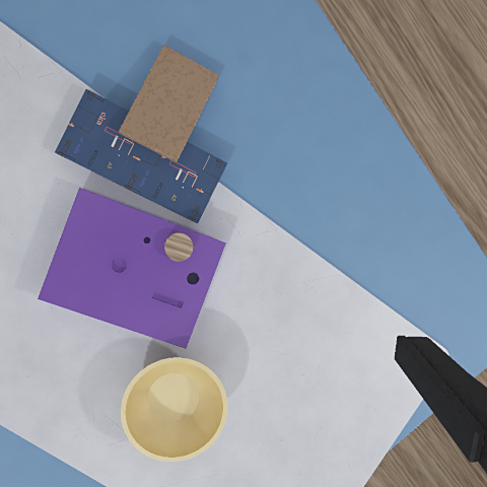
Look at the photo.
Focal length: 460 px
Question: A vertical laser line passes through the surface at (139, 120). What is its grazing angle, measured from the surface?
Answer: Around 81 deg.

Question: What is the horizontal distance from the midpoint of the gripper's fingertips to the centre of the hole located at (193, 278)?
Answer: Around 0.04 m.

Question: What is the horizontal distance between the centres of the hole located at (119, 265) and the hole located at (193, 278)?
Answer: Around 0.06 m.

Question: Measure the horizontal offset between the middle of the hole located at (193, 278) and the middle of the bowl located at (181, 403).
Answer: Around 0.11 m.

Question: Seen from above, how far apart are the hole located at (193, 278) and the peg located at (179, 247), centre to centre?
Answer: Around 0.03 m.

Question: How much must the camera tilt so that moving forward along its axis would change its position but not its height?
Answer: Around 78 deg.

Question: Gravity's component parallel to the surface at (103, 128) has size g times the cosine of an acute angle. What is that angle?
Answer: Around 90 deg.

